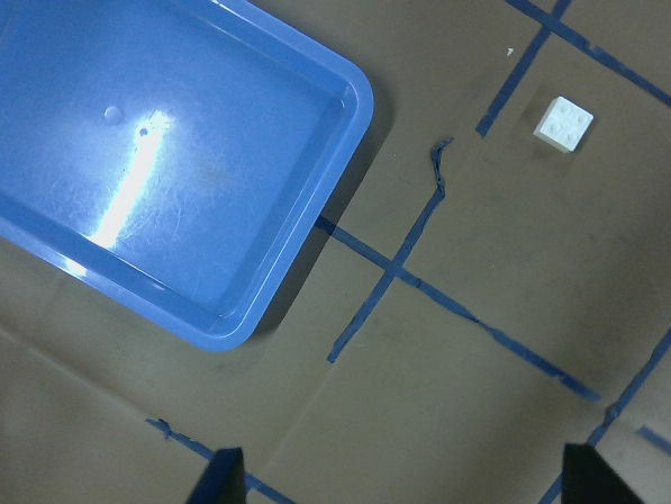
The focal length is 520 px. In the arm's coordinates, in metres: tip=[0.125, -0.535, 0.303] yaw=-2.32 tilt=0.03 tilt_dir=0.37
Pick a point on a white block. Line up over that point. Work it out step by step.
White block: pixel (565, 120)
Where the gripper would land: (387, 309)
Error right in the picture ≈ 0.144 m
Error up in the picture ≈ 0.155 m
Picture right, in the arm's axes = (cos(yaw), sin(yaw)) = (cos(-2.32), sin(-2.32)) = (-0.681, -0.732)
Picture up, in the arm's axes = (-sin(yaw), cos(yaw)) = (0.732, -0.681)
Move = error right × picture right + error up × picture up = 0.144 × (-0.681, -0.732) + 0.155 × (0.732, -0.681) = (0.015, -0.211) m
Goal = tip + move = (0.125, -0.535) + (0.015, -0.211) = (0.140, -0.746) m
Distance to move = √(0.015² + (-0.211)²) = 0.212 m
Lined up before moving (within 0.02 m)? 0.212 ≥ 0.02, so no
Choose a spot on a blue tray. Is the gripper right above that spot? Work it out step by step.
Blue tray: pixel (181, 135)
Where the gripper would land: (387, 309)
Error right in the picture ≈ -0.175 m
Error up in the picture ≈ 0.154 m
Picture right, in the arm's axes = (cos(yaw), sin(yaw)) = (cos(-2.32), sin(-2.32)) = (-0.681, -0.732)
Picture up, in the arm's axes = (-sin(yaw), cos(yaw)) = (0.732, -0.681)
Move = error right × picture right + error up × picture up = -0.175 × (-0.681, -0.732) + 0.154 × (0.732, -0.681) = (0.232, 0.023) m
Goal = tip + move = (0.125, -0.535) + (0.232, 0.023) = (0.357, -0.512) m
Distance to move = √(0.232² + 0.023²) = 0.233 m
Lined up (within 0.02 m)? 0.233 ≥ 0.02, so no
